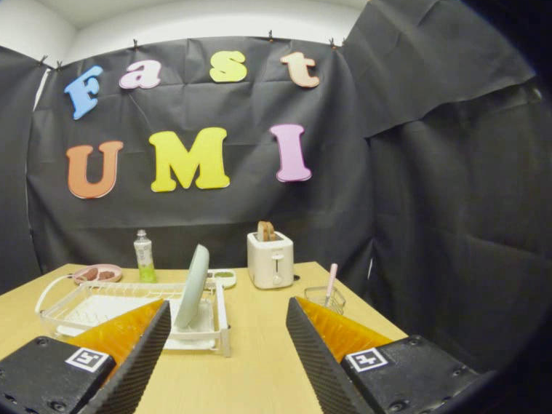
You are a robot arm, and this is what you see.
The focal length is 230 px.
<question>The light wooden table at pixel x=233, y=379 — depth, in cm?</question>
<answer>About 28.4 centimeters.</answer>
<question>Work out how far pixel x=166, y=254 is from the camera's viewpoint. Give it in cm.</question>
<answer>About 98.2 centimeters.</answer>
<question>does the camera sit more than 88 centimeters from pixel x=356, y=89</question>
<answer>Yes.</answer>
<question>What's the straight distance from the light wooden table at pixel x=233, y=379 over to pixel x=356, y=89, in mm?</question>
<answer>About 1471 millimeters.</answer>
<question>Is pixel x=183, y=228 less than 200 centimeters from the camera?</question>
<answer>Yes.</answer>
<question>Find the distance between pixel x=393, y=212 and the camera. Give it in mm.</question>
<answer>About 994 millimeters.</answer>
